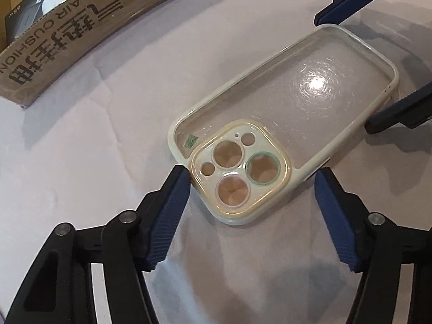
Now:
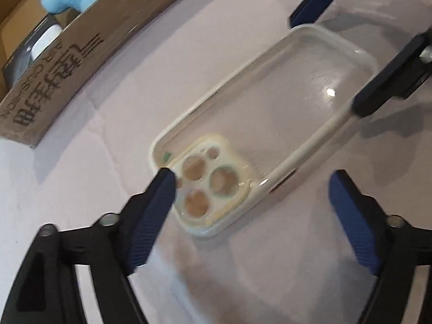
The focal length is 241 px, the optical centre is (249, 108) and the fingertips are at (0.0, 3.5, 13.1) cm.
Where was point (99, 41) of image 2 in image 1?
[118, 6]
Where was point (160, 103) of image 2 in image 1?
[181, 83]
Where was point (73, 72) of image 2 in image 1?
[83, 34]
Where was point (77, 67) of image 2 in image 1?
[88, 30]
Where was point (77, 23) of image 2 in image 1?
out of view
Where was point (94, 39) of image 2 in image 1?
[114, 3]
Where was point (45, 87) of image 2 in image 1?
[51, 45]
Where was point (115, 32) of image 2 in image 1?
[137, 0]
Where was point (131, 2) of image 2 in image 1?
out of view
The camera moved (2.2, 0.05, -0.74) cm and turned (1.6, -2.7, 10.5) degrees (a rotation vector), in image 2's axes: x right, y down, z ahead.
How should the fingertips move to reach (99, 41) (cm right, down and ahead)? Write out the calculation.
Same point in image 1: (118, 6)
Lens distortion: too large to triangulate
Estimated depth: about 19.7 cm
Right of the camera: about -14.8 cm
Down from the camera: about -6.6 cm
Offset = (right, down, depth) - fingertips = (-14.8, -6.6, 19.7) - (0.0, 3.5, 13.1) = (-14.8, -10.1, 6.6) cm
If I closed now, would that point be between the fingertips? no
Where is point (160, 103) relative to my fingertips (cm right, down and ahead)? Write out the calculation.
Same point in image 1: (181, 83)
Lens distortion: small
With the camera's turn undone = (181, 83) rotated by (-1.6, 2.7, -10.5) degrees = (190, 102)
Disparity in x = 190 - 160 = 30 px
Pixels from centre = 190 - 249 = -59 px
Depth = (focal length * move right - pixels from centre * move ahead) / disparity = (241 * 2.2 - (-59) * (-0.74)) / 30 = (530.2 - 43.66) / 30 = 486.54 / 30 = 16.2 cm
Right of the camera: about -6.3 cm
Down from the camera: about -0.4 cm
Offset = (right, down, depth) - fingertips = (-6.3, -0.4, 16.2) - (0.0, 3.5, 13.1) = (-6.3, -3.9, 3.1) cm
If I closed now, would that point be between the fingertips? no
